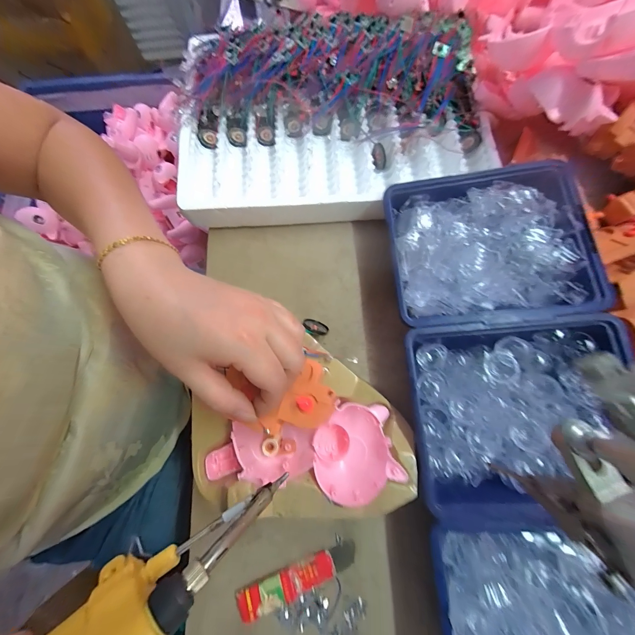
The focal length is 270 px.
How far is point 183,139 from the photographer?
0.303 metres

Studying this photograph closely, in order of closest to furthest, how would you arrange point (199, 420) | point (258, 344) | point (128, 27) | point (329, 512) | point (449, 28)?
point (258, 344) < point (329, 512) < point (199, 420) < point (449, 28) < point (128, 27)

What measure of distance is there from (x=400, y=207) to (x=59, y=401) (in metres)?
0.339

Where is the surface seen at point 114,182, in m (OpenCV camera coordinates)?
(-0.174, -0.116, 0.234)

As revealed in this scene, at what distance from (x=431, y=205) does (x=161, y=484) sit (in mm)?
429

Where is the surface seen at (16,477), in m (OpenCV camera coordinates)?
(-0.204, 0.108, 0.185)

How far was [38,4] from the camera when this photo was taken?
727 millimetres

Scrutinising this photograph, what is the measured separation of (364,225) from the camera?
0.314 meters

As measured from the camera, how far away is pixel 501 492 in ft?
0.685

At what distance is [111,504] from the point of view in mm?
299

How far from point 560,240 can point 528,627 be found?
29.0 centimetres

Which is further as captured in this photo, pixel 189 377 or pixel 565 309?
pixel 565 309

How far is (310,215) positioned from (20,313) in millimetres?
247

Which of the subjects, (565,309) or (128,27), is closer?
(565,309)

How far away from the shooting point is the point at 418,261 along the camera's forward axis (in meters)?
0.255

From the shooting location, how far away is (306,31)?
1.005 ft

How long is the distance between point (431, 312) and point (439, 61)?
0.927 ft

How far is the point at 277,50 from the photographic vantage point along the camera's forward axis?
1.004ft

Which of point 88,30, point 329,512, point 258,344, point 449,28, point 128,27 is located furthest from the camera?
point 128,27

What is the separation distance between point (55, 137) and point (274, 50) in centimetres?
24.0

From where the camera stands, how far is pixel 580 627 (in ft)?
0.594

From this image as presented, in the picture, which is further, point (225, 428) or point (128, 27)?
point (128, 27)

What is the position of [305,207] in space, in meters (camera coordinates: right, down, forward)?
(-0.013, -0.116, 0.288)
